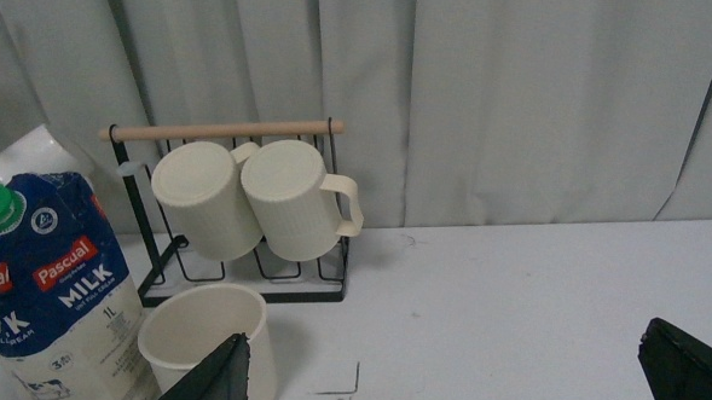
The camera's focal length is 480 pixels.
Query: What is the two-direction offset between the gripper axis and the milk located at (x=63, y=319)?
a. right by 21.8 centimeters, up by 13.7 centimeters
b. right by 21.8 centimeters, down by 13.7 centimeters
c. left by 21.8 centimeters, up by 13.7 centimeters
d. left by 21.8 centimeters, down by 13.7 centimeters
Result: d
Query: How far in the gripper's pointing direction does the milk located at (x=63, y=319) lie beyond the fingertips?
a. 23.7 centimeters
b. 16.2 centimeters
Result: b
